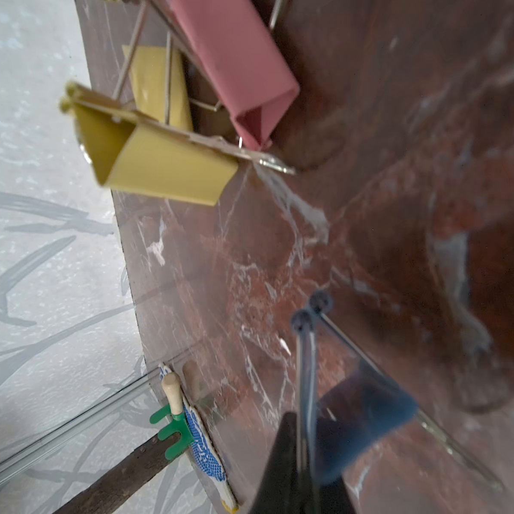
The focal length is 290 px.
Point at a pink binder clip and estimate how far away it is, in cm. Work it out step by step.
Location: (247, 72)
Endpoints: (208, 77), (273, 41)
Apparent span = √((273 - 208)² + (77 - 41)²) = 74 px
Real span ≈ 2.0 cm
Depth = focal length · real span / apparent span = 290 · 2.0 / 74 = 7.8 cm
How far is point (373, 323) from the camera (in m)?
0.09
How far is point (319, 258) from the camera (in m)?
0.10
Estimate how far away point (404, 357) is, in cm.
8.9
